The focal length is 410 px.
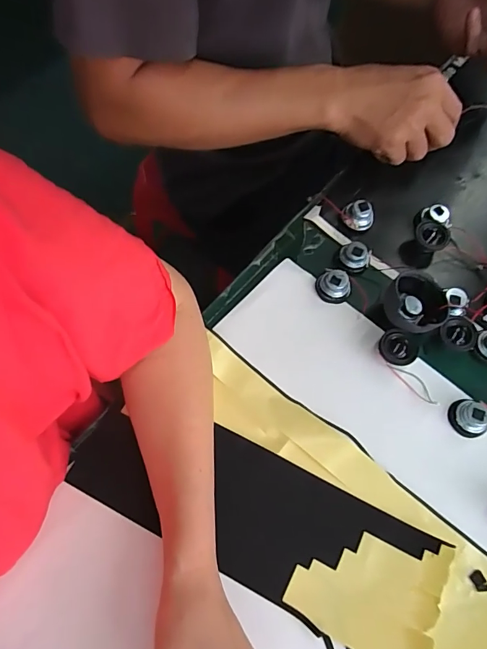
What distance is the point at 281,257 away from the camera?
0.46 meters

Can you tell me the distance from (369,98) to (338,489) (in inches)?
15.65

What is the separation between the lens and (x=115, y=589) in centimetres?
30.3

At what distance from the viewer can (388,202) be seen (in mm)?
499

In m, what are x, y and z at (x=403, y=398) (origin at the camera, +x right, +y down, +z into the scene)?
(0.153, 0.074, 0.398)

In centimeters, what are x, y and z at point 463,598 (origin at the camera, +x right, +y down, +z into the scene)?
(18.0, 22.5, 31.6)

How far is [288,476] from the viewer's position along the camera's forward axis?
35.0cm

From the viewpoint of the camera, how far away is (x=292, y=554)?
1.051ft

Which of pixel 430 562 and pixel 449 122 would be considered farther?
pixel 449 122

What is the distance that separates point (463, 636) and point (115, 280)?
1.234 ft

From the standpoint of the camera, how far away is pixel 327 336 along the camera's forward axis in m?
0.42

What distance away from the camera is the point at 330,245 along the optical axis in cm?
46.9

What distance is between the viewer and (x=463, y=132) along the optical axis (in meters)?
0.56

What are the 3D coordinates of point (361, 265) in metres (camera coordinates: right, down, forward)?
(0.123, -0.058, 0.454)

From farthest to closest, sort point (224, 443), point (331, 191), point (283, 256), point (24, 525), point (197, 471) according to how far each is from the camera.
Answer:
1. point (331, 191)
2. point (283, 256)
3. point (224, 443)
4. point (197, 471)
5. point (24, 525)

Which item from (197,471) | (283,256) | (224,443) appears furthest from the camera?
(283,256)

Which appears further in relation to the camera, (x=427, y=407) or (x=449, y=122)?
(x=449, y=122)

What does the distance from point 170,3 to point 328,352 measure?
360 millimetres

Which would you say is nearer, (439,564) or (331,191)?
(439,564)

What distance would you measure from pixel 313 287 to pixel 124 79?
11.03 inches

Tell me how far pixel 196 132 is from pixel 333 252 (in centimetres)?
19.8

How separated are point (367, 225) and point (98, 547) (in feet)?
1.38

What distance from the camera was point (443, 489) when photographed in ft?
1.19
